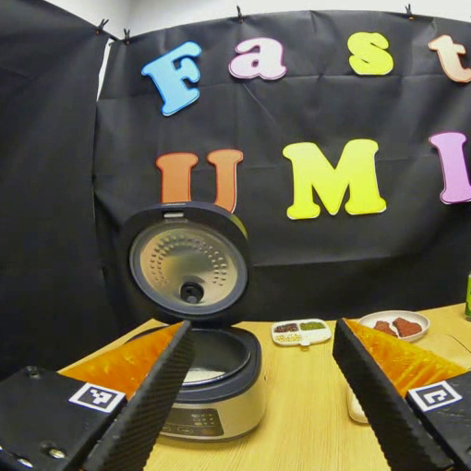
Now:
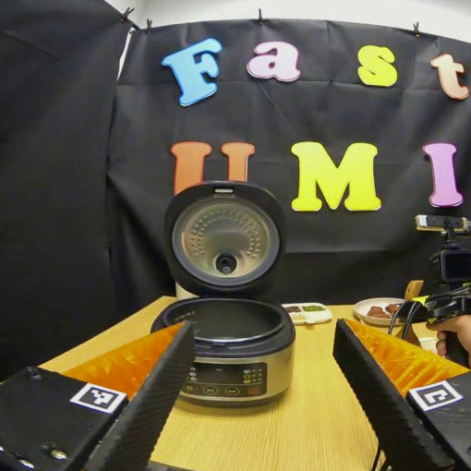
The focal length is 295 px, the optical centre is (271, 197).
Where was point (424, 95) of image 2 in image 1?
[425, 81]
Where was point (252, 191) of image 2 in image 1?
[205, 214]
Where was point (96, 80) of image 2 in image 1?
[75, 97]
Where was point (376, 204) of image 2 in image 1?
[381, 206]
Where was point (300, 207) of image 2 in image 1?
[297, 215]
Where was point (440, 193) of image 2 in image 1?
[452, 188]
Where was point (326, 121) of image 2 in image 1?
[319, 118]
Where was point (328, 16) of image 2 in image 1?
[312, 6]
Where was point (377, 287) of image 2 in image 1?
[385, 299]
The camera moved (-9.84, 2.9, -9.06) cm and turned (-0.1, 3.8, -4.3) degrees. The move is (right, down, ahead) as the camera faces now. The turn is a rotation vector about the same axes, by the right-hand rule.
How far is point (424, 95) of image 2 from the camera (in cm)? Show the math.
Match in image 1: (425, 81)
Lens distortion: too large to triangulate
Depth by eye ≈ 122.2 cm
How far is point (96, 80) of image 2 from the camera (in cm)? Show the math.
Match in image 1: (75, 97)
Lens distortion: too large to triangulate
Depth by eye ≈ 101.4 cm
